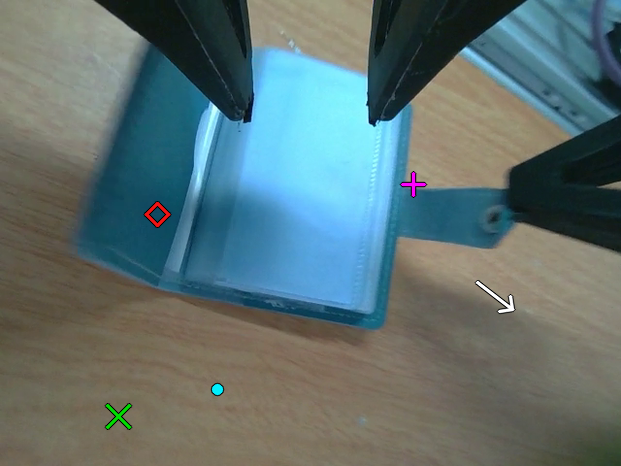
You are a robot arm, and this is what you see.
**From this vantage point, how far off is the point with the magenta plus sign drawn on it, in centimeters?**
Depth: 18.8 cm.

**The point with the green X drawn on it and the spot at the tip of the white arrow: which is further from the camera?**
Probably the spot at the tip of the white arrow.

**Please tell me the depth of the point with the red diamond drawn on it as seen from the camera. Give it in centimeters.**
Roughly 13.3 cm.

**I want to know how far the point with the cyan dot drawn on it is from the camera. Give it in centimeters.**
The point with the cyan dot drawn on it sits about 13.7 cm away.

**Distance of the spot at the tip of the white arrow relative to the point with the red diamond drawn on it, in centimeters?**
About 18.2 cm apart.

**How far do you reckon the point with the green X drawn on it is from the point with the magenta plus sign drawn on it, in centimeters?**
Just about 15.5 cm.

